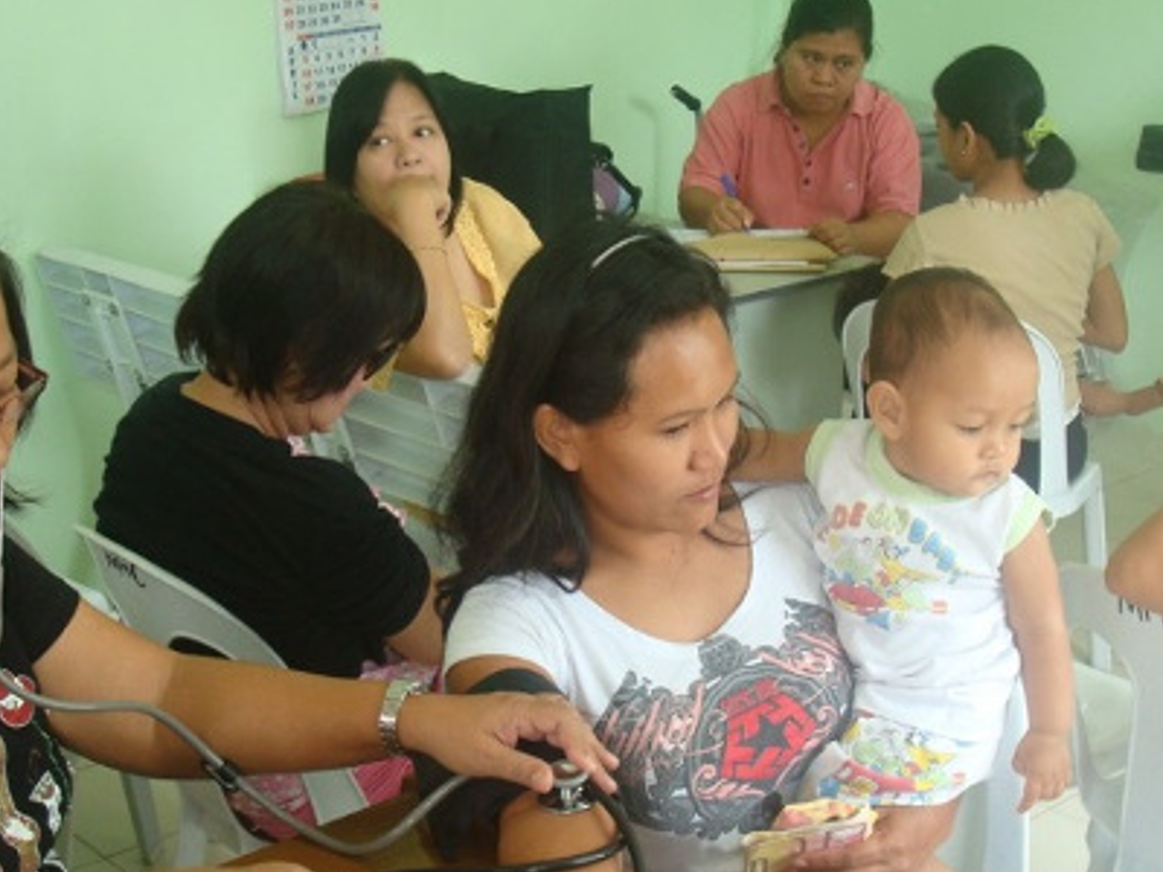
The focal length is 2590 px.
Q1. What's the 3D distance the stethoscope at (312, 832) to the blood pressure cuff at (481, 792) (meters)? Just the number.
A1. 0.11

Q2. the depth at the stethoscope (meters)? Just the number.
A2. 1.70

Q3. What's the range from the camera to the spot at pixel (266, 283) (meters)? Just the number.
A3. 2.12

Q4. From where the camera sits, does the spot at pixel (260, 431) lie nearer than the spot at pixel (777, 867)?
A4. no

Q5. I'd like the distance from the camera to the blood pressure cuff at (481, 792). I need it in meters. Just the number.
A5. 1.72

Q6. What's the spatial distance between the spot at pixel (966, 658) and the spot at pixel (777, 867) (meters)? Just the number.
A6. 0.24

Q7. depth from camera for the spot at pixel (966, 658)
I need it in meters. Just the number.
A7. 1.94

Q8. Measure the straight-line distance from the spot at pixel (266, 283) to the spot at pixel (260, 431). I need it in meters. Just the number.
A8. 0.12

